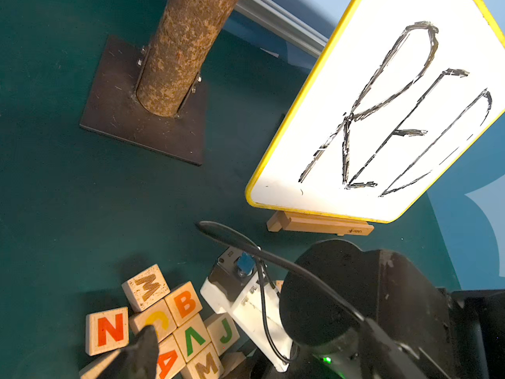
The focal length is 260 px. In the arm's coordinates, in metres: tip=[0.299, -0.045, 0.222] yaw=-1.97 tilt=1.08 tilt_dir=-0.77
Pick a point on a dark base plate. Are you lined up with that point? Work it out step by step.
Dark base plate: at (114, 115)
Spot straight below the gripper: (129, 330)
Offset right in the picture ≈ -0.063 m
Offset up in the picture ≈ 0.206 m
Picture right, in the arm's axes = (cos(yaw), sin(yaw)) = (cos(-1.97), sin(-1.97)) = (-0.389, -0.921)
Picture up, in the arm's axes = (-sin(yaw), cos(yaw)) = (0.921, -0.389)
Move = offset right × picture right + offset up × picture up = -0.063 × (-0.389, -0.921) + 0.206 × (0.921, -0.389) = (0.214, -0.022) m
New position = tip + move = (0.299, -0.045) + (0.214, -0.022) = (0.513, -0.067) m
Length of the move = √(0.214² + (-0.022)²) = 0.215 m
Lined up (within 0.02 m)? 0.215 ≥ 0.02, so no
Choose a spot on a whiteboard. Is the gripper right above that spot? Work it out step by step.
Whiteboard: at (418, 74)
Spot straight below the gripper: (129, 330)
Offset right in the picture ≈ 0.193 m
Offset up in the picture ≈ 0.224 m
Picture right, in the arm's axes = (cos(yaw), sin(yaw)) = (cos(-1.97), sin(-1.97)) = (-0.389, -0.921)
Picture up, in the arm's axes = (-sin(yaw), cos(yaw)) = (0.921, -0.389)
Move = offset right × picture right + offset up × picture up = 0.193 × (-0.389, -0.921) + 0.224 × (0.921, -0.389) = (0.131, -0.265) m
New position = tip + move = (0.299, -0.045) + (0.131, -0.265) = (0.430, -0.310) m
Length of the move = √(0.131² + (-0.265)²) = 0.296 m
Lined up (within 0.02 m)? 0.296 ≥ 0.02, so no
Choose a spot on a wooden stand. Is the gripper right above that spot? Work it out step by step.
Wooden stand: at (284, 220)
Spot straight below the gripper: (129, 330)
Offset right in the picture ≈ 0.155 m
Offset up in the picture ≈ 0.118 m
Picture right, in the arm's axes = (cos(yaw), sin(yaw)) = (cos(-1.97), sin(-1.97)) = (-0.389, -0.921)
Picture up, in the arm's axes = (-sin(yaw), cos(yaw)) = (0.921, -0.389)
Move = offset right × picture right + offset up × picture up = 0.155 × (-0.389, -0.921) + 0.118 × (0.921, -0.389) = (0.048, -0.189) m
New position = tip + move = (0.299, -0.045) + (0.048, -0.189) = (0.347, -0.234) m
Length of the move = √(0.048² + (-0.189)²) = 0.195 m
Lined up (within 0.02 m)? 0.195 ≥ 0.02, so no
